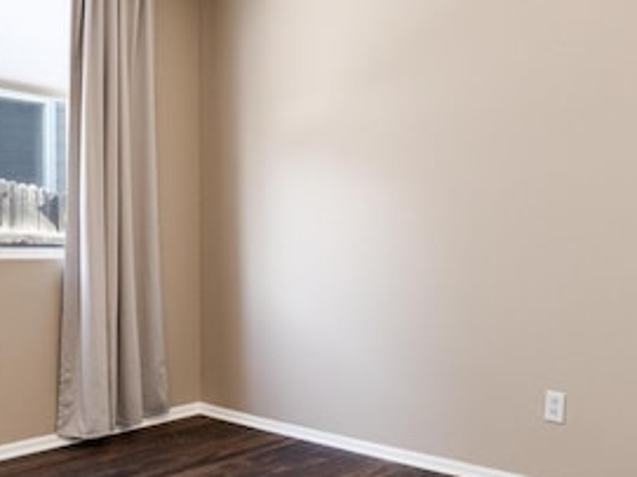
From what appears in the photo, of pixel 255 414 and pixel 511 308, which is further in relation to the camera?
pixel 255 414

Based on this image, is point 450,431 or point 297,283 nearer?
point 450,431

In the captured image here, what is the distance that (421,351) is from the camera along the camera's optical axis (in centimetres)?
310

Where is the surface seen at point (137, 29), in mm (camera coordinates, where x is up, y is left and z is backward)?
(1080, 946, -3633)

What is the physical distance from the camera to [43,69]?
3.30 m

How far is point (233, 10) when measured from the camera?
3.88m

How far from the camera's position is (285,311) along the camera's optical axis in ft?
11.9

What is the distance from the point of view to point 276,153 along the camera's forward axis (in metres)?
3.67

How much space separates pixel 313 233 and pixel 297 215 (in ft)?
0.48

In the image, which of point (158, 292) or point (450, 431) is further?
point (158, 292)

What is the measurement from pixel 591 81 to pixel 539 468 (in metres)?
1.47

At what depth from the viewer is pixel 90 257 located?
10.8ft

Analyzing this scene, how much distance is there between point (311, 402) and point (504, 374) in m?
1.03

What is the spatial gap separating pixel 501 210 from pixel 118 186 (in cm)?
183

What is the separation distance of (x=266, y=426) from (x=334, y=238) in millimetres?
1072

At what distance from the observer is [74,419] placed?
131 inches

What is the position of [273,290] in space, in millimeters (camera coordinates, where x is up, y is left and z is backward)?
(-272, 242, -3676)

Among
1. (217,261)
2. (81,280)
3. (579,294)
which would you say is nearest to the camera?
(579,294)

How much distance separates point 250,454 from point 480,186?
5.16ft

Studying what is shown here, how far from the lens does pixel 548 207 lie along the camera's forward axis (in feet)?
9.06

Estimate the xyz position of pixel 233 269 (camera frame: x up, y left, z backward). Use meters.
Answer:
(-0.17, 0.48, -3.87)

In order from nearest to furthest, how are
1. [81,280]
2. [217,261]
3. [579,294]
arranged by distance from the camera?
1. [579,294]
2. [81,280]
3. [217,261]

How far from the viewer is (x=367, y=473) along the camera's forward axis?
299 cm
